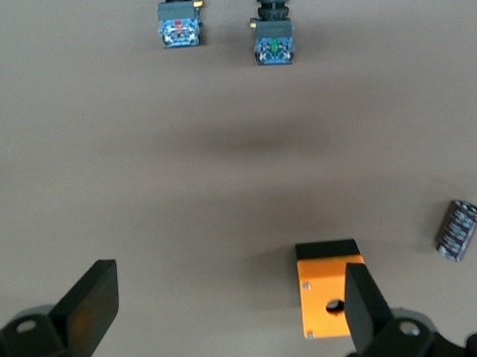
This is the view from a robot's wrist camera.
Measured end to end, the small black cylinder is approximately 2.6 inches.
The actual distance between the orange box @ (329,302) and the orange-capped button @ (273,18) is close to 11.5 inches.
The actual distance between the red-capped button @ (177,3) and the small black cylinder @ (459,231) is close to 14.8 inches.
